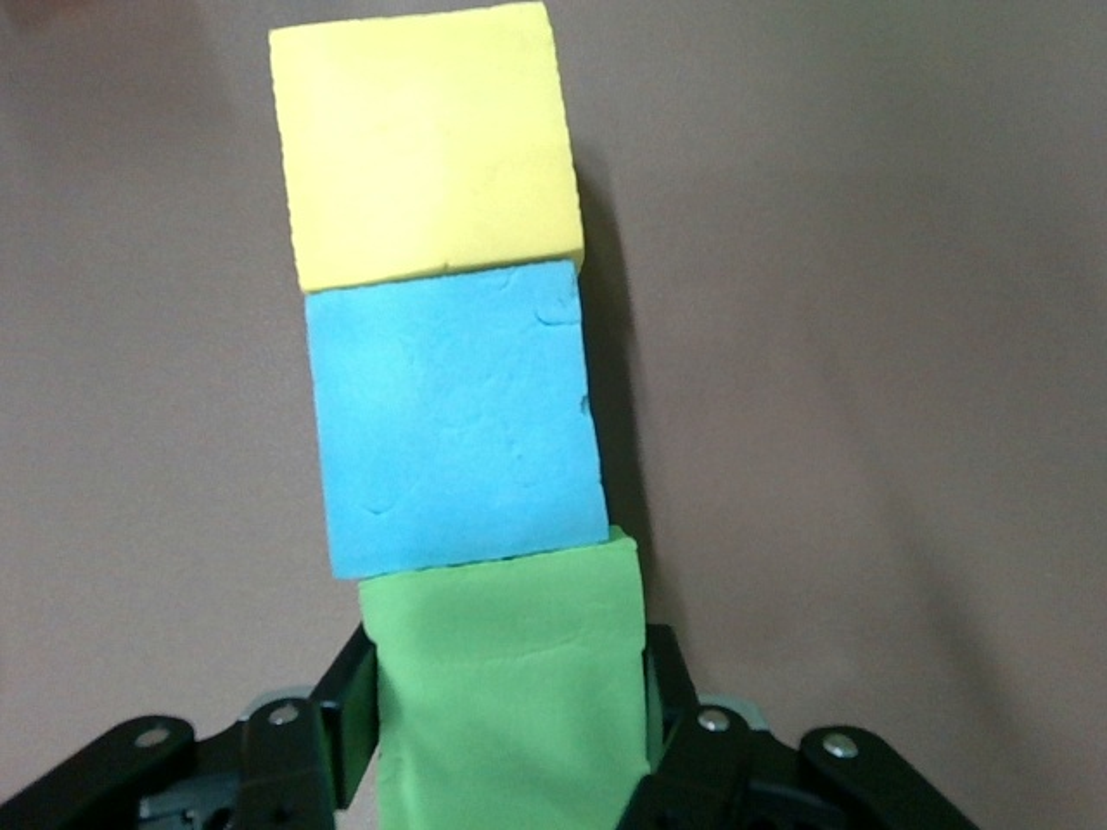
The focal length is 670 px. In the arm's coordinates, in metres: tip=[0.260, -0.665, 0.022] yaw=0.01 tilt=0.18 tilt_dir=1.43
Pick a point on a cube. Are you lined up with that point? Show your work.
Cube: pixel (505, 692)
Spot straight below the gripper: (516, 676)
Gap right in the picture ~ -0.001 m
Gap up in the picture ~ 0.006 m (measured parallel to the ground, though from here the point appears below the landing spot)
Picture right, in the arm's axes = (cos(yaw), sin(yaw)) = (cos(0.01), sin(0.01)) = (1.000, 0.010)
Picture up, in the arm's axes = (-sin(yaw), cos(yaw)) = (-0.010, 1.000)
Move = gap right * picture right + gap up * picture up = -0.001 * (1.000, 0.010) + 0.006 * (-0.010, 1.000) = (-0.001, 0.006) m
Goal = tip + move = (0.260, -0.665) + (-0.001, 0.006) = (0.259, -0.659) m
Distance to move = sqrt((-0.001)**2 + 0.006**2) = 0.006 m
Lined up (within 0.02 m)? 0.006 < 0.02, so yes
